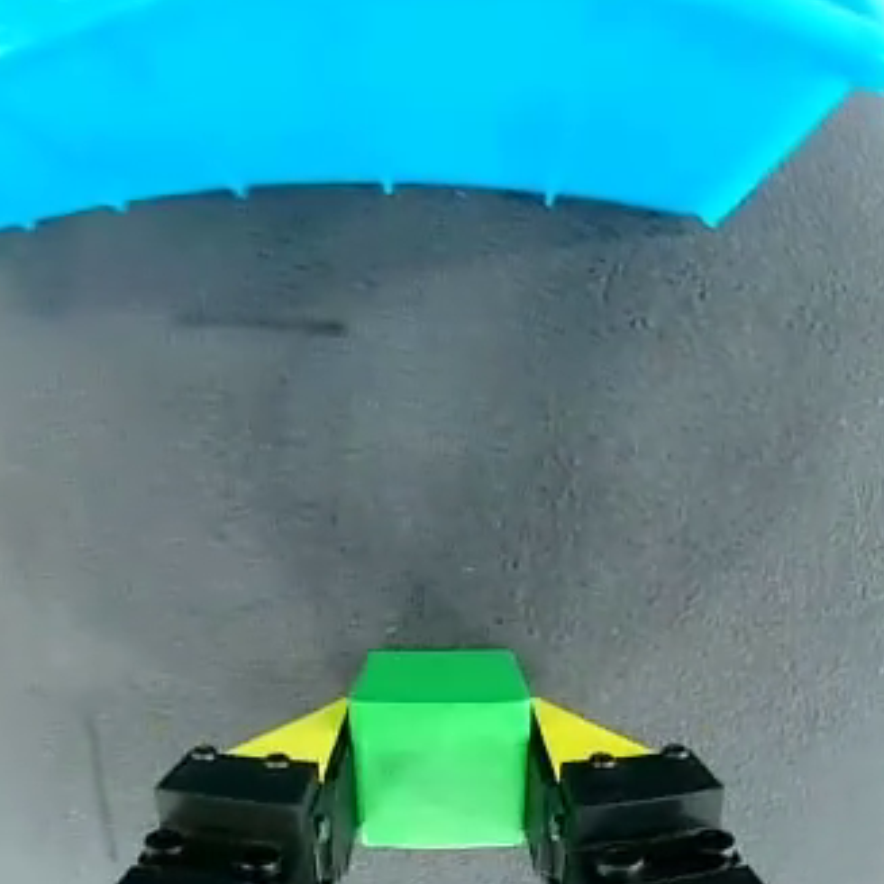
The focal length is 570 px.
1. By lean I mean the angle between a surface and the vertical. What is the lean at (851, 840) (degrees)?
90
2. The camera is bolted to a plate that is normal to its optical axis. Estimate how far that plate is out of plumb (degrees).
85
